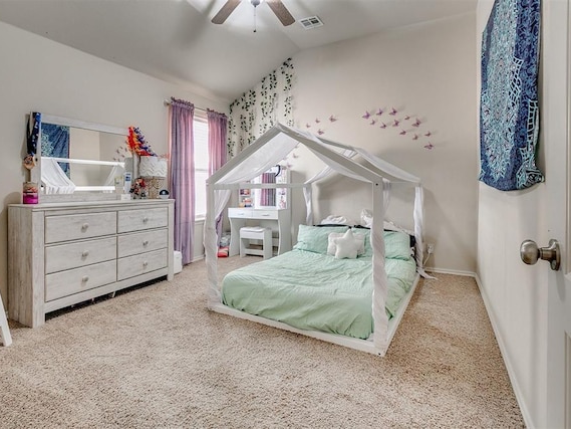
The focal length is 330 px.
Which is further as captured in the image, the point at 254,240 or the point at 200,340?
the point at 254,240

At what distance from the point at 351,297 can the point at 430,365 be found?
1.98 ft

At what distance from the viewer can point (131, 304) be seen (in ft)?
9.81

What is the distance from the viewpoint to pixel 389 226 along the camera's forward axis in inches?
168

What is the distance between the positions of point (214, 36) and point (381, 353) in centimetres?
374

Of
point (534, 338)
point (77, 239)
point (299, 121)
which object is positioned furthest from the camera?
point (299, 121)

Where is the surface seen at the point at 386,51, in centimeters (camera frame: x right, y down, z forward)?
(131, -210, 433)

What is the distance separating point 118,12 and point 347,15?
2.50 m

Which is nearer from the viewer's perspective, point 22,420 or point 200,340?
point 22,420

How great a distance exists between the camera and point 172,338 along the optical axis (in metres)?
2.36

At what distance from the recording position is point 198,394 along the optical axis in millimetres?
1726

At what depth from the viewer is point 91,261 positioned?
9.62 ft

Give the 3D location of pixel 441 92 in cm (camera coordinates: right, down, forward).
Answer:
(188, -147, 408)

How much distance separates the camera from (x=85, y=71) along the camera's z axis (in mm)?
3272

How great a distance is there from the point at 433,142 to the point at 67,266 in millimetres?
4138

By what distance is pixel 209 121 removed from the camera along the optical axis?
4.91 meters

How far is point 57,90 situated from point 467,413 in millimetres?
3945

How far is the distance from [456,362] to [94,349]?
233 centimetres

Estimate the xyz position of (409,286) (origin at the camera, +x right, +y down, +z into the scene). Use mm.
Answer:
(1190, 694, 3217)

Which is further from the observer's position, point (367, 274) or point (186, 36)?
point (186, 36)

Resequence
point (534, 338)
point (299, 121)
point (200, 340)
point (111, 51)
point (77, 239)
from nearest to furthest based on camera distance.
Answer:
point (534, 338) < point (200, 340) < point (77, 239) < point (111, 51) < point (299, 121)

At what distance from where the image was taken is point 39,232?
253 centimetres

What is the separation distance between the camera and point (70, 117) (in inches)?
125
